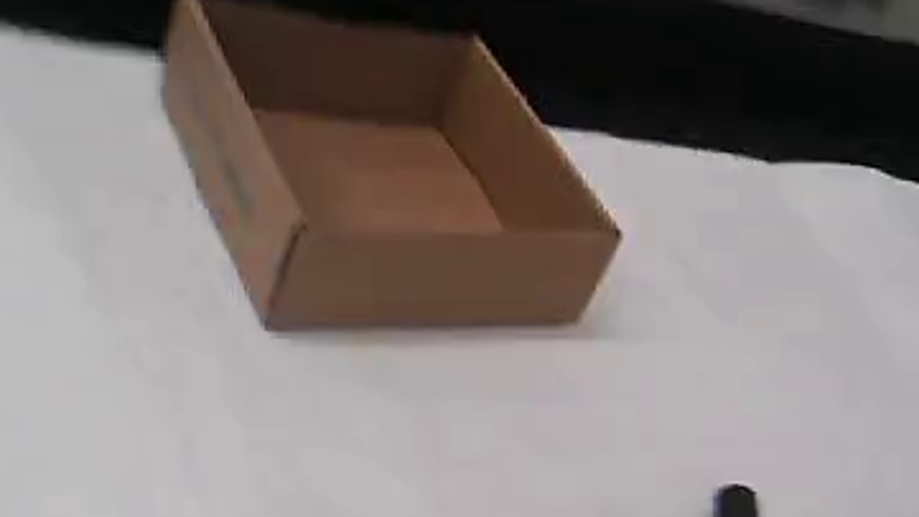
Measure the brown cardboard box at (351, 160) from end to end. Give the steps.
True size ≈ 15.7 cm
Edges: (189, 160), (566, 160)
Size in the image = 566 - 189 = 377 px
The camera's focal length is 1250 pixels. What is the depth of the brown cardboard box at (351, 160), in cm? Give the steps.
Depth = focal length * true size / size in the image = 1250 * 15.7 / 377 = 52.1 cm
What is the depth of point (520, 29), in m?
0.718
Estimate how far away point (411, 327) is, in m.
0.489
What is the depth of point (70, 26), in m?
0.580
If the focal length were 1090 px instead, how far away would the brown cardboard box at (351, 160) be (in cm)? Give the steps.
Depth = focal length * true size / size in the image = 1090 * 15.7 / 377 = 45.4 cm
